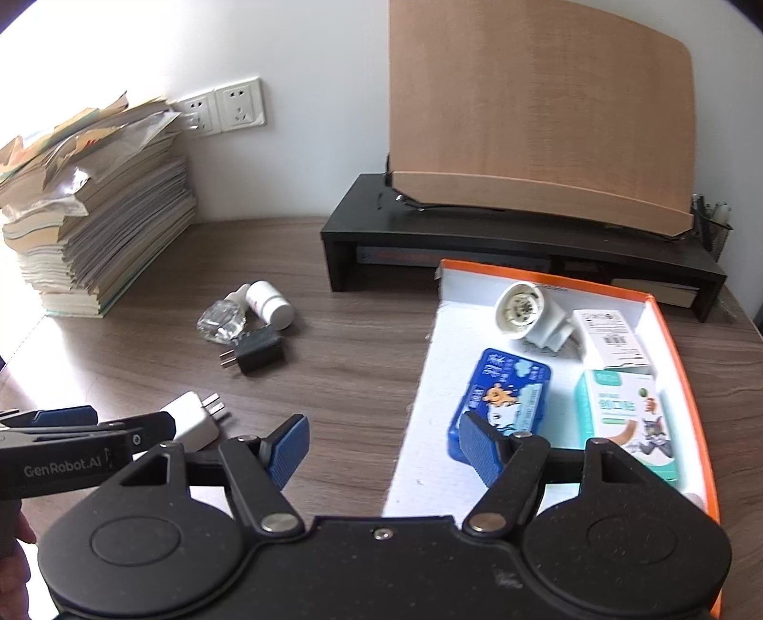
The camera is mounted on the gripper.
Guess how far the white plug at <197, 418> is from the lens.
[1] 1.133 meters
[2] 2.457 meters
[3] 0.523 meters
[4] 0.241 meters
4
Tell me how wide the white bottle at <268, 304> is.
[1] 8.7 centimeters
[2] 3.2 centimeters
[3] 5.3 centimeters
2
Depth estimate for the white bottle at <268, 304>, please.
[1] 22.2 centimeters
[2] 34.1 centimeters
2
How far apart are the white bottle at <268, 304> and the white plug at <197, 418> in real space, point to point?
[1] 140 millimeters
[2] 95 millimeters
1
